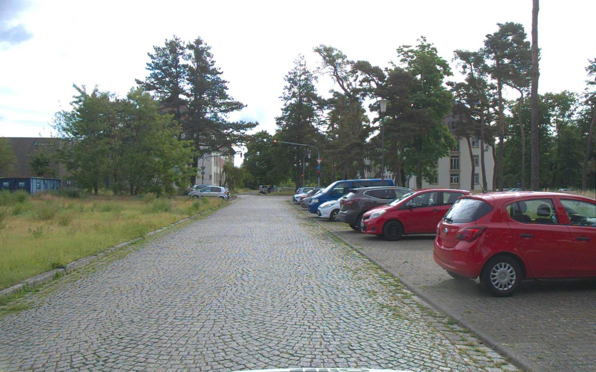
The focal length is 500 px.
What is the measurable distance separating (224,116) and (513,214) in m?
66.6

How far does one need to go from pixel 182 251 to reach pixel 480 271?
23.6 feet

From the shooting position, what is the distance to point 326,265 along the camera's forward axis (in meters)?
9.84

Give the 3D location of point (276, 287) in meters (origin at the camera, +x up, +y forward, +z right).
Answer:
(-1.53, 7.67, -0.41)

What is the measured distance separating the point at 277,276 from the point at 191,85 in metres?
63.3

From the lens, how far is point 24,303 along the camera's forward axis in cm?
713

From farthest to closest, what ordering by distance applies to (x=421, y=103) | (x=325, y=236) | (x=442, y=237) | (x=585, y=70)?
(x=585, y=70), (x=421, y=103), (x=325, y=236), (x=442, y=237)

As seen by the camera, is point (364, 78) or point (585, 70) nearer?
point (364, 78)

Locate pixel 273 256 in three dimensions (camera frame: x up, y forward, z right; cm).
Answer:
(-154, 1101, -65)

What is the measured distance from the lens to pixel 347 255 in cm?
1175

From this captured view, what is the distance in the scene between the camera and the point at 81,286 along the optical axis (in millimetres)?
7966

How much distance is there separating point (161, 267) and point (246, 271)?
1788mm

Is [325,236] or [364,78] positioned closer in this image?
[325,236]

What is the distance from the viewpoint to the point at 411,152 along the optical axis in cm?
6370

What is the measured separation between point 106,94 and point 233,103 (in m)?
27.2

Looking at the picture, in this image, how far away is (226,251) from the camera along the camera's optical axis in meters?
11.8

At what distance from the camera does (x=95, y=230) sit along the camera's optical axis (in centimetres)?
1652

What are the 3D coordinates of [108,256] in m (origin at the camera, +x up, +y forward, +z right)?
(-1.63, 11.60, -4.50)

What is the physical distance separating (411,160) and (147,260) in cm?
5605

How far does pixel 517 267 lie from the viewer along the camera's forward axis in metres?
7.35

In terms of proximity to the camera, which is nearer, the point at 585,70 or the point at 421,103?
the point at 421,103

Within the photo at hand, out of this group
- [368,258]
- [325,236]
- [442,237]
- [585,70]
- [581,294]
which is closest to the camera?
[581,294]

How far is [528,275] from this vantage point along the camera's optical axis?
7485mm
